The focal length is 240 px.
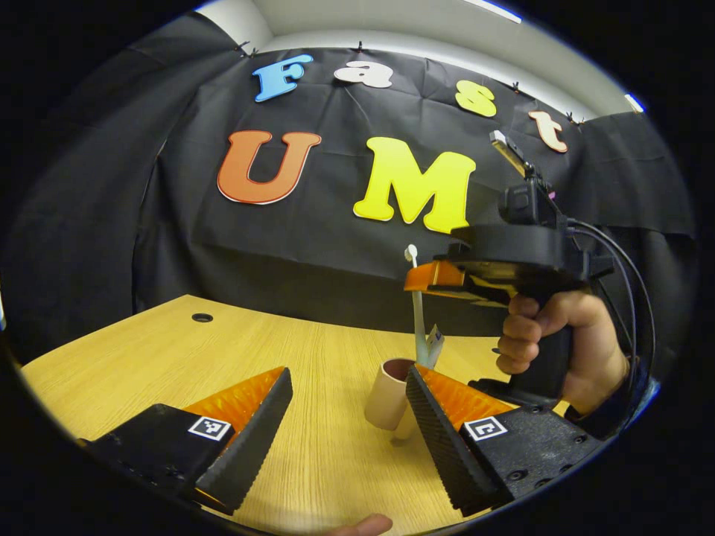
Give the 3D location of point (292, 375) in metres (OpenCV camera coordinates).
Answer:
(-0.104, 0.195, 0.335)

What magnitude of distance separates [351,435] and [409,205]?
24.12 inches

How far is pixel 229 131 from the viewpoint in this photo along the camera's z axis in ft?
1.836

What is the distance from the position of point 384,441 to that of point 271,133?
0.860 meters

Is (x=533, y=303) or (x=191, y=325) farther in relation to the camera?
(x=191, y=325)

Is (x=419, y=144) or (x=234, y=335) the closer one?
(x=234, y=335)

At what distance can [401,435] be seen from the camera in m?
0.211

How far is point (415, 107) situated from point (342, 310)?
0.792 m

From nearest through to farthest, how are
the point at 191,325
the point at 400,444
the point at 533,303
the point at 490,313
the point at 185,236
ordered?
the point at 533,303, the point at 400,444, the point at 191,325, the point at 185,236, the point at 490,313

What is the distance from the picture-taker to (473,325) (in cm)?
72.5

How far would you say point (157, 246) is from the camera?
53.7cm

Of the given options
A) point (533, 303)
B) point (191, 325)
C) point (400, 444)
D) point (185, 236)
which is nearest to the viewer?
point (533, 303)

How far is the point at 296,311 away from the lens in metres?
0.623

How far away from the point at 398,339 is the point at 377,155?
0.589 metres

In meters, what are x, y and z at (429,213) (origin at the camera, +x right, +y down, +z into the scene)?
(0.204, -0.177, 0.640)

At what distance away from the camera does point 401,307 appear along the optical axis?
655 mm

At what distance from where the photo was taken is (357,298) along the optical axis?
638mm

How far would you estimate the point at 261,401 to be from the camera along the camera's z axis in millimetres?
89

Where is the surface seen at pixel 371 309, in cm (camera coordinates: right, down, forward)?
(3.8, 12.9, 64.5)

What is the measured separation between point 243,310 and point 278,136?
590mm

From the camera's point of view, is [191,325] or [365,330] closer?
[191,325]

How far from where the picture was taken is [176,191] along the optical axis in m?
0.534

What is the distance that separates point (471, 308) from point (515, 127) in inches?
35.59
